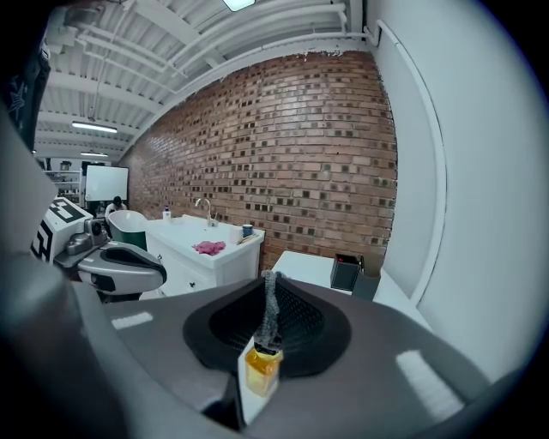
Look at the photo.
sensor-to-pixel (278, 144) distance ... 84.1 cm
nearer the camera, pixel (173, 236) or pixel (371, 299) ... pixel (371, 299)
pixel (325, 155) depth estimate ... 73.6 cm
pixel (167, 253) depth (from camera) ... 70.2 cm
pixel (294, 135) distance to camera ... 79.2 cm
